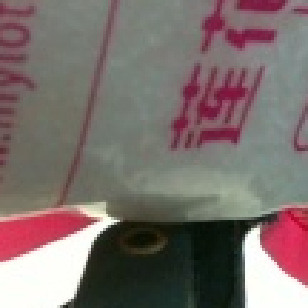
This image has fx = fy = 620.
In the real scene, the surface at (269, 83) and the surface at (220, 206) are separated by 16 mm, point to point.
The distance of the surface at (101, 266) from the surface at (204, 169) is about 15 mm.
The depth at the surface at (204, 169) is 68 mm.
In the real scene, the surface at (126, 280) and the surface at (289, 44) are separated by 30 mm, point to point.
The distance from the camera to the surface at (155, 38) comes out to 56 mm.
